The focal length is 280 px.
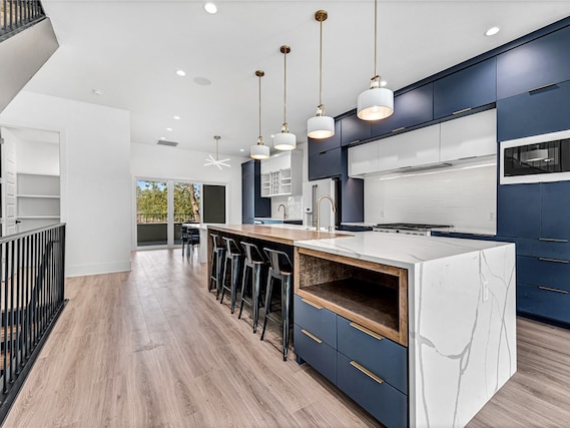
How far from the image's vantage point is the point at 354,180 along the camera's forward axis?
5.16 meters

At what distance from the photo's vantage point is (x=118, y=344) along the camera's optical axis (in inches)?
93.6

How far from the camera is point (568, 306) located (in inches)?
98.0

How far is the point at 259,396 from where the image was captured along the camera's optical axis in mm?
1706

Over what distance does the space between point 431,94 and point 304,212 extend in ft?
11.5

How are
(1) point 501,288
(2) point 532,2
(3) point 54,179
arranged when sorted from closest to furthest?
(1) point 501,288 → (2) point 532,2 → (3) point 54,179

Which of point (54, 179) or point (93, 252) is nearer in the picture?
point (93, 252)

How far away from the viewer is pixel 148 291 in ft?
12.7

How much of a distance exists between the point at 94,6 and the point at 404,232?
4184 millimetres

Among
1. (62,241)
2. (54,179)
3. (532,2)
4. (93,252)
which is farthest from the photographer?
(54,179)

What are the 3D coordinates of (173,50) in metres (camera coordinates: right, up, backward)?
(-1.25, 1.84, -3.15)

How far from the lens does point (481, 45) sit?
9.61 feet

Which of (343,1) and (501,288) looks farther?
(343,1)

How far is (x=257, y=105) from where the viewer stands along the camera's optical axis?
15.6ft

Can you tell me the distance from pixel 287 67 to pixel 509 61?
95.1 inches

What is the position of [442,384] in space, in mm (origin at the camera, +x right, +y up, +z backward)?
(733, -792, -1279)

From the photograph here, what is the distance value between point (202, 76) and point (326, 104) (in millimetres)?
1986

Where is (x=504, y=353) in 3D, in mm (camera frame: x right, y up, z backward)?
(1372, -869, -1710)

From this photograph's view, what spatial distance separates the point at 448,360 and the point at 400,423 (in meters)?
0.36

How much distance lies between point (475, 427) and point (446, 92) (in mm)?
3459

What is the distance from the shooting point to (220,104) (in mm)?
4730

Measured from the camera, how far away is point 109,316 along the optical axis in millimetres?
2993

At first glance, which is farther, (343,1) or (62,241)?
(62,241)
